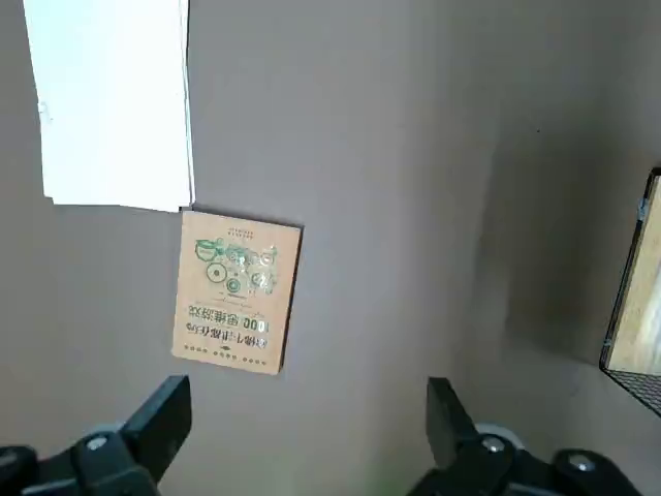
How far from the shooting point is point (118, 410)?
0.66 meters

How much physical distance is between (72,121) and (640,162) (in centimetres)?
79.4

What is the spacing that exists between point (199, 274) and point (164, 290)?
0.07m

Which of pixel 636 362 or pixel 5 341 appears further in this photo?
pixel 5 341

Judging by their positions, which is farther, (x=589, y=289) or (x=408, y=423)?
(x=408, y=423)

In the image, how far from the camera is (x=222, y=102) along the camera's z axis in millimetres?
556

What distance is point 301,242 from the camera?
23.07 inches

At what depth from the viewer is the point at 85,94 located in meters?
0.56

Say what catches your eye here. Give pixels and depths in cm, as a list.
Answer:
- table (362,309): 60.3 cm
- kraft-brown book (239,292): 59.3 cm

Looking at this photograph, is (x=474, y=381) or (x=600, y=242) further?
(x=474, y=381)

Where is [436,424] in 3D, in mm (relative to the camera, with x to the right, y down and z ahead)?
(32, 53, 123)

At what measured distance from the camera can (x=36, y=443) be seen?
68.6cm

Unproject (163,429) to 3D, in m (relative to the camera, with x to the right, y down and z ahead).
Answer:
(-0.050, 0.052, 0.119)

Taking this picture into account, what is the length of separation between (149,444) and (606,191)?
62.7 cm

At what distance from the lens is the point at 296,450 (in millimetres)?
657

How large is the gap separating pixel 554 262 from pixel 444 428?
0.54m

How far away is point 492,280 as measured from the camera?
1.909 ft

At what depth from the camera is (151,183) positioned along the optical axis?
58.0 cm
